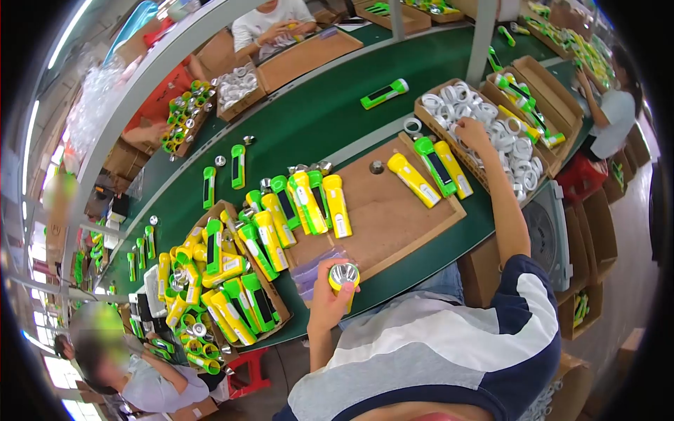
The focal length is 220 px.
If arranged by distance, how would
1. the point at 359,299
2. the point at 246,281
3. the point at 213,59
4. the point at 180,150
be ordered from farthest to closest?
the point at 213,59
the point at 180,150
the point at 359,299
the point at 246,281

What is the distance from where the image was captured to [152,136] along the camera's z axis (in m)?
0.692

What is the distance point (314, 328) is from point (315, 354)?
6.1 centimetres

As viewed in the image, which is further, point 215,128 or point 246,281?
point 215,128

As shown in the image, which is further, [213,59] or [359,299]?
[213,59]

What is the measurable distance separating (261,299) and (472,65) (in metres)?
0.947

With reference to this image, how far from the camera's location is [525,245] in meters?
0.316

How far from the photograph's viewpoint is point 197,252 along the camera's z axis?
20.37 inches

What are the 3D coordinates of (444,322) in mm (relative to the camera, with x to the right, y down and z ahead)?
(148, 154, 244)

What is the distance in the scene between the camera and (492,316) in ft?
0.664

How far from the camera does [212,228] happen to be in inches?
21.04

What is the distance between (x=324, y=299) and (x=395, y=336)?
0.139 metres

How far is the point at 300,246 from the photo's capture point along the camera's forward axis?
1.916 feet

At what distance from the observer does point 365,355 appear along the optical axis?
0.254 metres

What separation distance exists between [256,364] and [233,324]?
3.067ft

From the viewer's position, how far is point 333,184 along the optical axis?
1.837 feet

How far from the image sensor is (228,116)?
2.508 ft

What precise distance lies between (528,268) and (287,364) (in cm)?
120.1

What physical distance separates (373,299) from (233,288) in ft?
1.238

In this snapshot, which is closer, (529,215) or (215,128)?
(529,215)

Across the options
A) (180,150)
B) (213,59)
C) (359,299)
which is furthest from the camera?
(213,59)

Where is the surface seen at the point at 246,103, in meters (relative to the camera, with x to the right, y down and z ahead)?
(-0.377, -0.447, 0.759)

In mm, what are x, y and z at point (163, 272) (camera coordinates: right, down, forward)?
(-610, 215, 555)
